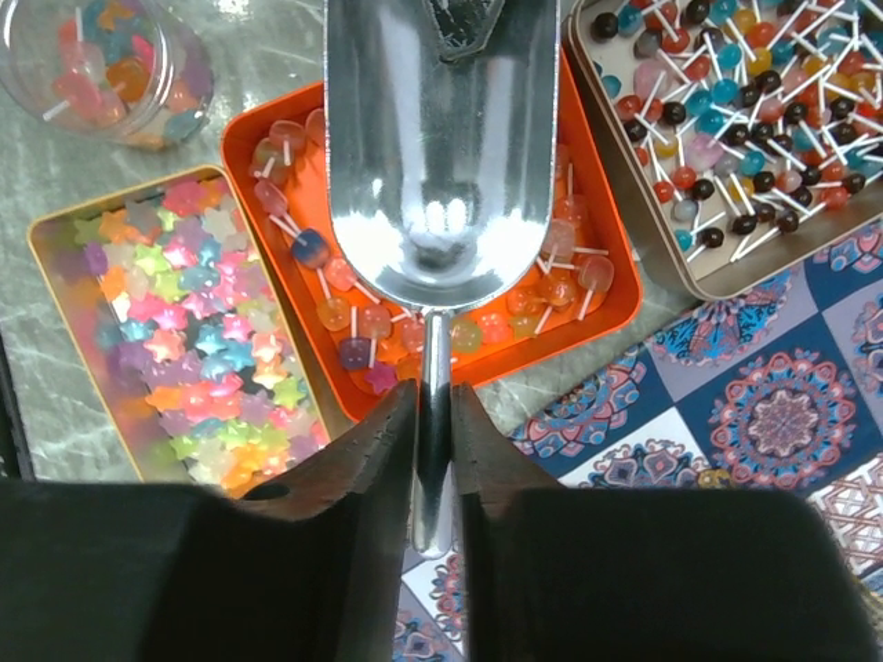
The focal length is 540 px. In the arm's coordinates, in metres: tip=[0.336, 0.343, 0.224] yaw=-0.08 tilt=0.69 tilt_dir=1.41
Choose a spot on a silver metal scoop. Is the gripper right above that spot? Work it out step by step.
Silver metal scoop: at (439, 137)
Spot straight below the gripper: (433, 395)
Offset right in the image ≈ 0.002 m
Offset up in the image ≈ 0.070 m
Image right, in the arm's axes = (cos(yaw), sin(yaw)) = (cos(-0.08), sin(-0.08)) = (0.997, -0.080)
Image up, in the arm's axes = (-sin(yaw), cos(yaw)) = (0.080, 0.997)
Move = offset right * image right + offset up * image up = 0.002 * (0.997, -0.080) + 0.070 * (0.080, 0.997) = (0.008, 0.070) m
Goal = tip + move = (0.336, 0.343) + (0.008, 0.070) = (0.344, 0.413) m
Distance to move = sqrt(0.008^2 + 0.070^2) = 0.070 m
Lined up (within 0.02 m)? 0.070 >= 0.02, so no
